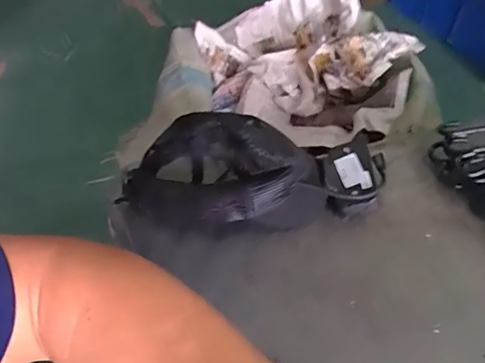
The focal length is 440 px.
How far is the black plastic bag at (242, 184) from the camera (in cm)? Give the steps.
Endpoints: (122, 186), (326, 198)
Real span ≈ 23.8 cm
Span in the image = √((326 − 122)² + (198 − 186)²) = 204 px
Distance = focal length × real span ÷ span in the image = 440 × 23.8 ÷ 204 = 51.3 cm
